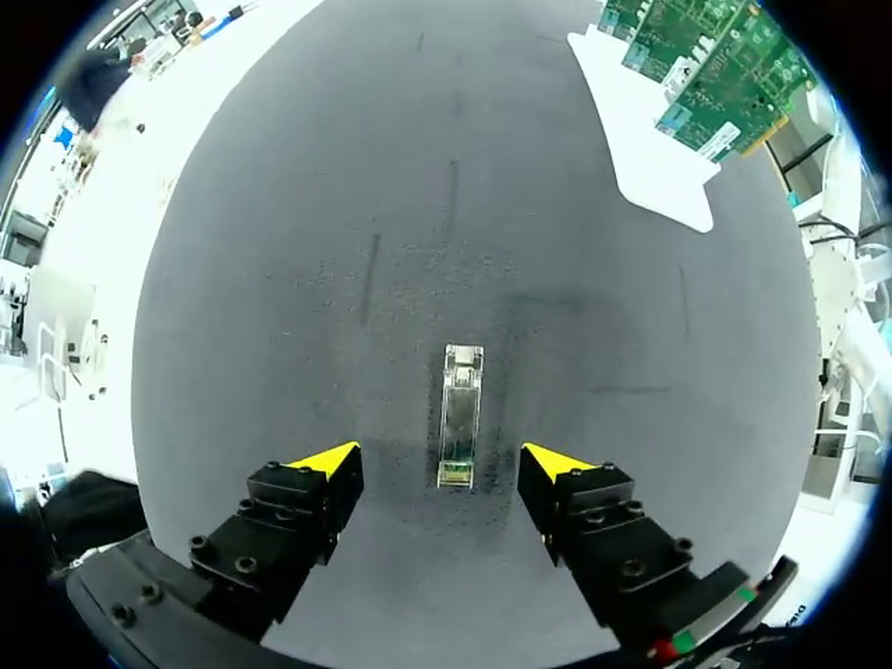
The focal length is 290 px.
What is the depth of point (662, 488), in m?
0.111
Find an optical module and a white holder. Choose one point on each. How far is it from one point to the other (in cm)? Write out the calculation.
Optical module: at (459, 418), depth ≈ 11.3 cm
White holder: at (646, 141), depth ≈ 13.3 cm
Difference in the image plane ≈ 21.4 cm
Depth difference = 13.3 − 11.3 = 2.0 cm
Total distance = √(difference in the image plane² + depth difference²) = √(21.4² + 2.0²) = 21.5 cm
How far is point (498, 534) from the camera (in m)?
0.109
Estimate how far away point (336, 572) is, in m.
0.105
